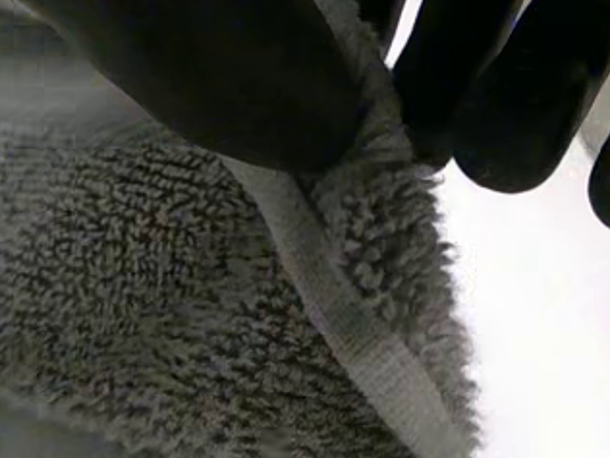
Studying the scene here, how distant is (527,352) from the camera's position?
19.37 inches

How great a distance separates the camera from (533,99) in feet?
0.372

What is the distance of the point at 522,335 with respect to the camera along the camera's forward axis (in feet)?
1.633

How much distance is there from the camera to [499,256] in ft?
1.725

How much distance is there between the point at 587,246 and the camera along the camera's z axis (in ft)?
1.948

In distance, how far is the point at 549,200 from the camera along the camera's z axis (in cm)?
59.4
